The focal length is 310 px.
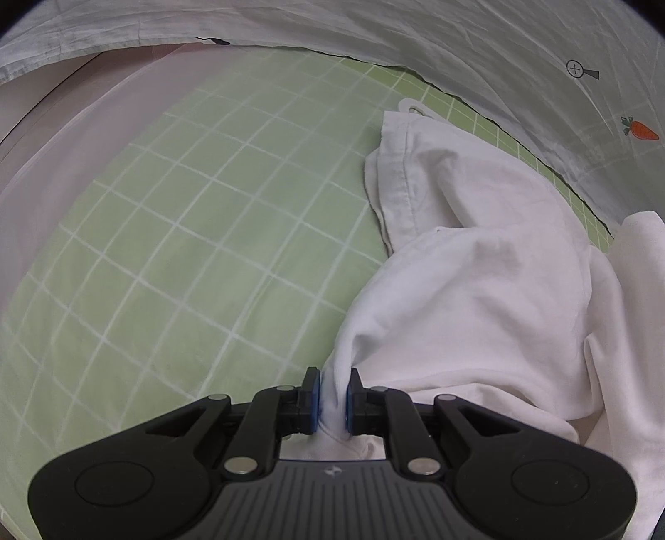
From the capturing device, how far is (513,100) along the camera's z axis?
31.7 centimetres

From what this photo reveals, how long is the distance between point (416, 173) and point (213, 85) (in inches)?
8.71

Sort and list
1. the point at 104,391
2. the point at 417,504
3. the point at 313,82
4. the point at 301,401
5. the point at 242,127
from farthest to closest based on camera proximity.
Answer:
the point at 313,82 → the point at 242,127 → the point at 104,391 → the point at 301,401 → the point at 417,504

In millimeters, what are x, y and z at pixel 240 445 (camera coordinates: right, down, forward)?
(-22, 35, 66)

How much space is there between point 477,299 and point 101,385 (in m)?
0.232

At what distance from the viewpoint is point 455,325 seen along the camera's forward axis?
165 millimetres

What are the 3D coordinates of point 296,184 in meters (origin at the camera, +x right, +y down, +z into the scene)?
(-0.027, -0.086, 0.221)

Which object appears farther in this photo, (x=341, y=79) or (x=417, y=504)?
(x=341, y=79)

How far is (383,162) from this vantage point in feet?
0.764

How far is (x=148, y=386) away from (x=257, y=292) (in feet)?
0.293

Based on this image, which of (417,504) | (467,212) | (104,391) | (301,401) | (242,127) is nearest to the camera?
(417,504)

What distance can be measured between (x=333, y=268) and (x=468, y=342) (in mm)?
96

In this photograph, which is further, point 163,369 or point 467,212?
point 467,212

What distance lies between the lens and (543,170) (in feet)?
1.124

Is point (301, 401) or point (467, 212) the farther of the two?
point (467, 212)

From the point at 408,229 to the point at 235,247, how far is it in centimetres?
12.0

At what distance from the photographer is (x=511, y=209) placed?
0.664 ft

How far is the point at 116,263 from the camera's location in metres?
0.171

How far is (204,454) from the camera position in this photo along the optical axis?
0.066m

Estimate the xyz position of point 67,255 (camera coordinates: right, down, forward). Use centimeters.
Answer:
(-19.0, -3.1, 16.2)

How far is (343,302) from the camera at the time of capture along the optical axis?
197 mm

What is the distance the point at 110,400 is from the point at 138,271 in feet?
0.276

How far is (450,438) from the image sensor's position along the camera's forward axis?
0.074 metres
